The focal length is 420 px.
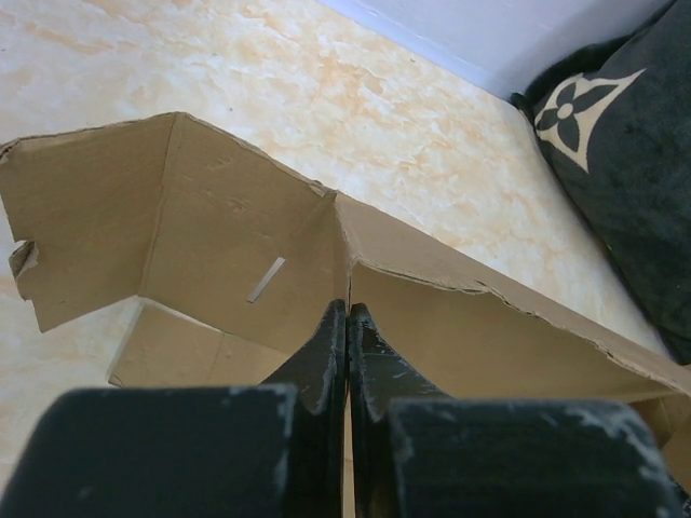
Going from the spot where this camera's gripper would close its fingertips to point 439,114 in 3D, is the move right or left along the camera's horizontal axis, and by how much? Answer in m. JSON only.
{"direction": "right", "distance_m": 0.104}

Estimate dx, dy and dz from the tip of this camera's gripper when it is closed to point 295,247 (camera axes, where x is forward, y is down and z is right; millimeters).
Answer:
(96, -26, -33)

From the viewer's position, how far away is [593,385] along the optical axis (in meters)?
0.289

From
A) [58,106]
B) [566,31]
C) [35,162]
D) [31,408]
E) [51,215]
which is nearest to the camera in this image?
[35,162]

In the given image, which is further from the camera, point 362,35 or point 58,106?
point 362,35

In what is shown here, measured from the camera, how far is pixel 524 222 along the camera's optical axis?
0.504m

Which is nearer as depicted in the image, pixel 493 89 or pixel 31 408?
pixel 31 408

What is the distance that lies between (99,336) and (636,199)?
0.519 meters

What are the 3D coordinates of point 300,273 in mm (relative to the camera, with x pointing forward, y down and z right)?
(260, 9, -31)

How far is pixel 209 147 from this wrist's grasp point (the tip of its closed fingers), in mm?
116

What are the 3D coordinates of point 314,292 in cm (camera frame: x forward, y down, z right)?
(27.3, 2.2, -2.3)

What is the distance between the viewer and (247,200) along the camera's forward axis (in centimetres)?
22.4

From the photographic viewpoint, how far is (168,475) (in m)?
0.030

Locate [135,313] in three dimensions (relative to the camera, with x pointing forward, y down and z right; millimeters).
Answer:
(283, 36, -146)

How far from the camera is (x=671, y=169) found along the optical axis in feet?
1.377

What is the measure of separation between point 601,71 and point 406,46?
0.228 metres

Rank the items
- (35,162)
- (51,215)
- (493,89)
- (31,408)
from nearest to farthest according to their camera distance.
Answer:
(35,162) < (51,215) < (31,408) < (493,89)

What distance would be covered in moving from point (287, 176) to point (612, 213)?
43.4 cm

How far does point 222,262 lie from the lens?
10.33 inches

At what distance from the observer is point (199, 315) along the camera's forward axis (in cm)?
30.1

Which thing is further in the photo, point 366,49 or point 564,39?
point 564,39

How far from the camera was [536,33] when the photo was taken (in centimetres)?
51.7

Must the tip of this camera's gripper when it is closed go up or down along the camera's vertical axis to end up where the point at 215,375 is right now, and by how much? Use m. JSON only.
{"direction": "down", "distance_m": 0.062}

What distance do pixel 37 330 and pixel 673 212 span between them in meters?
0.561

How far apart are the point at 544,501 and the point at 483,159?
519 millimetres

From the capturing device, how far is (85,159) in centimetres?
18.4

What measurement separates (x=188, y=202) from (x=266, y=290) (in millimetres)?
77
